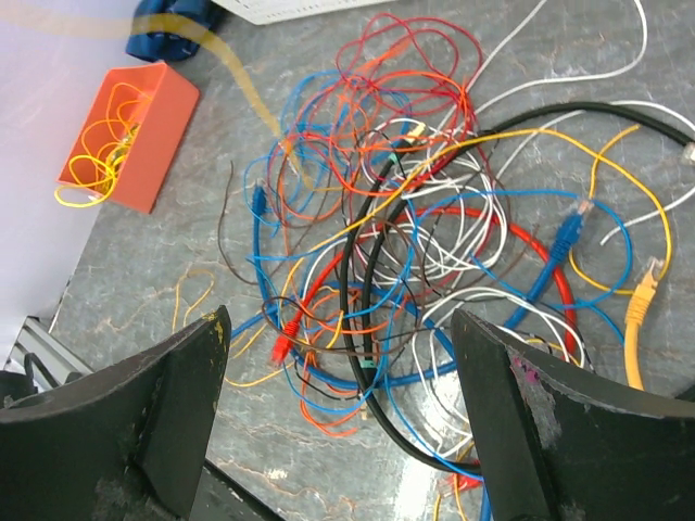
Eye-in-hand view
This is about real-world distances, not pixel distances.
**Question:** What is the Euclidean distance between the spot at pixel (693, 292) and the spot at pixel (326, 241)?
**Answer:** 26.7 centimeters

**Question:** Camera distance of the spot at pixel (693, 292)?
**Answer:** 24.4 centimeters

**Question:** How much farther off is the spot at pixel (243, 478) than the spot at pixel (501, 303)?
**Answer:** 7.4 centimeters

